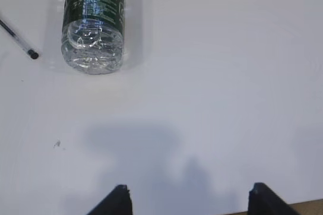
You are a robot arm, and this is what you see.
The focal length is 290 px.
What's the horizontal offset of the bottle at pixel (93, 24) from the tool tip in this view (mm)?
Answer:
88 mm to the left to line up with the bottle at pixel (93, 24).
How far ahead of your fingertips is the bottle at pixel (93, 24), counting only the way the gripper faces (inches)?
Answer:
Roughly 8.1 in.
